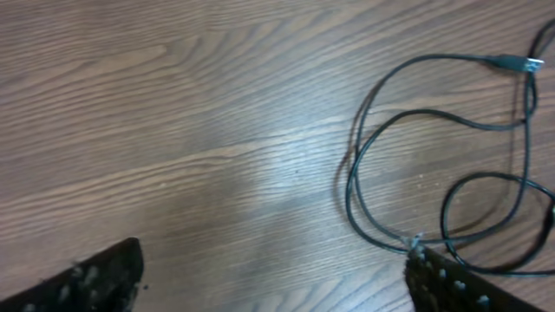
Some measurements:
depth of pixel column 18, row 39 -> 0.291 m.
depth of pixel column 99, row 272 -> 0.072 m.
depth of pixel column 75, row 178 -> 0.283 m.
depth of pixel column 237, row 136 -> 0.296 m.
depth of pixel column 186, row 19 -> 0.302 m.
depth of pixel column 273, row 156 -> 0.296 m.
